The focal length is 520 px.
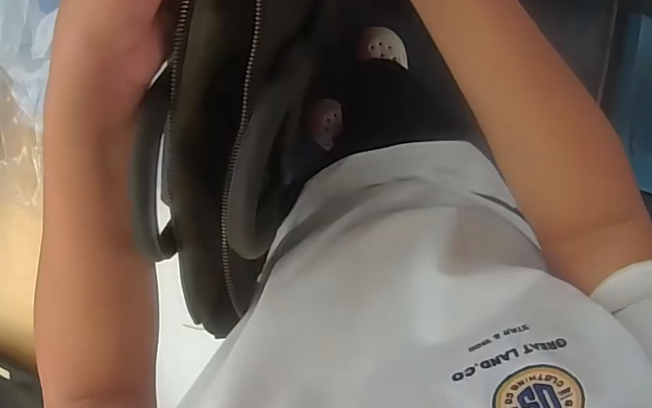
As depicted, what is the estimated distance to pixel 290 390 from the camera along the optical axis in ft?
0.83

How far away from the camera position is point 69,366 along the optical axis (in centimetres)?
28.7

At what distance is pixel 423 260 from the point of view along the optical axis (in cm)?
32.9

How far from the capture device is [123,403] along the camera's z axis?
30.4 centimetres

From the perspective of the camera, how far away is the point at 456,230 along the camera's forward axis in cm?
35.5

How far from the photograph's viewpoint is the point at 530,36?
0.839 ft

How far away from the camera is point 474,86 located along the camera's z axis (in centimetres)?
29.5

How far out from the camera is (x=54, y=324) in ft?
0.93

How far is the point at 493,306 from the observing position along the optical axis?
27.8 cm
